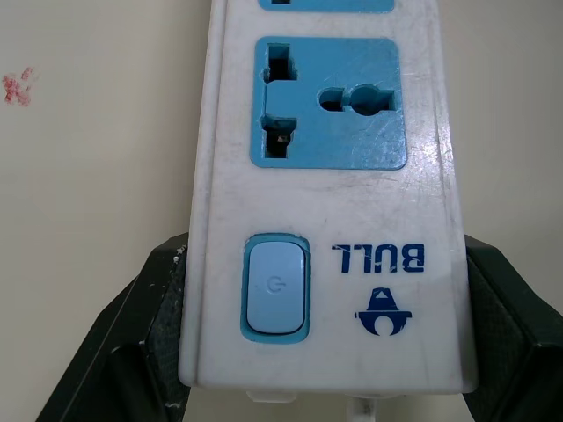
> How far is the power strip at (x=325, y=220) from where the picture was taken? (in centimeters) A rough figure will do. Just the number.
7
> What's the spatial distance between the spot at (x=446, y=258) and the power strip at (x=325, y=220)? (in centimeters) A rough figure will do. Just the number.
3
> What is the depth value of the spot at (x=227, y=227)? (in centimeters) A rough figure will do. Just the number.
7
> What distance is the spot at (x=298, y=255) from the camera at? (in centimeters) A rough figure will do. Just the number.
7
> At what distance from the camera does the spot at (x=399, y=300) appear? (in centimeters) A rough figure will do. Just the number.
7
